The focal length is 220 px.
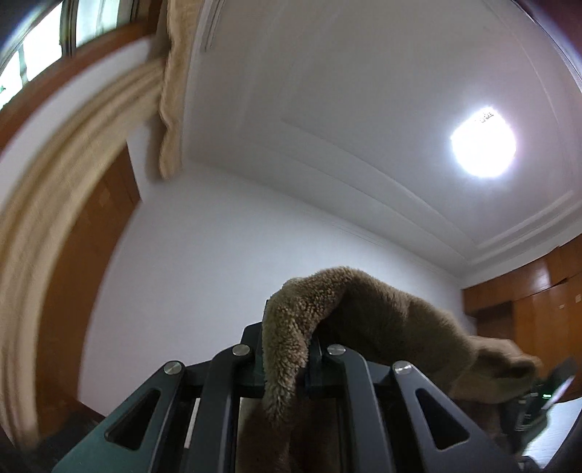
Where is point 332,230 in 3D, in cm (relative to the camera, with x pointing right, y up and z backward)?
(48.1, 17.9, -236.1)

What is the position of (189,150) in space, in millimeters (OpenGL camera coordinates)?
(-1021, 999, -1981)

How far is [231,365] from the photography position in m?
0.063

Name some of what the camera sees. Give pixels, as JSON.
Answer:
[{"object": "ceiling light", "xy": [483, 146]}]

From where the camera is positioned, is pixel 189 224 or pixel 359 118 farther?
pixel 189 224

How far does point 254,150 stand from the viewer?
6.300 ft

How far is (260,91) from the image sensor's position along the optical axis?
1.381m

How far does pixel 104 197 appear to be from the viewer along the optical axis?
1051 mm

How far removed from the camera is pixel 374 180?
6.489ft

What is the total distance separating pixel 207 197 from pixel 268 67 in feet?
4.267

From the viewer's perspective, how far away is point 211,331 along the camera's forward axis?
157.2cm

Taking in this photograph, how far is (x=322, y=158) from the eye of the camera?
6.201 feet

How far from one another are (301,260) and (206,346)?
114.6 centimetres

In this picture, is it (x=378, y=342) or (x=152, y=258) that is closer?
(x=378, y=342)

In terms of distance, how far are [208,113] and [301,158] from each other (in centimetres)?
94.8

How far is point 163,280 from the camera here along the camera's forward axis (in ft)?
5.195

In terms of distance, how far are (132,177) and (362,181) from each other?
205.2cm

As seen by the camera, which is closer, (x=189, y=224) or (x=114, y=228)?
(x=114, y=228)
